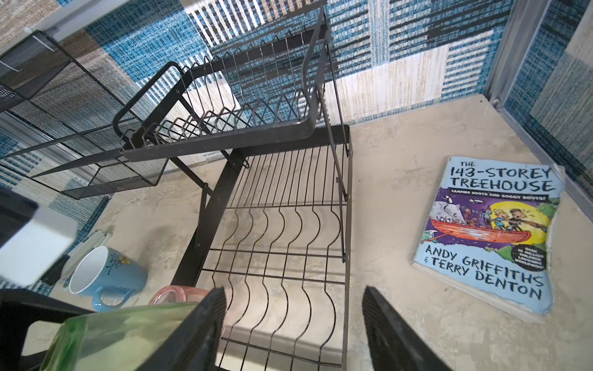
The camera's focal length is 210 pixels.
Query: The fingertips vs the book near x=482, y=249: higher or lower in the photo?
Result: lower
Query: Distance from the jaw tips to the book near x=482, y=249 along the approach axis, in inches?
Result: 5.8 inches
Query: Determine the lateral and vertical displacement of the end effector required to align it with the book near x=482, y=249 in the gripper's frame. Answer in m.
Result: right: 0.247 metres, then down: 0.106 metres
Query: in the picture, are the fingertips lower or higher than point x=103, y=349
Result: higher
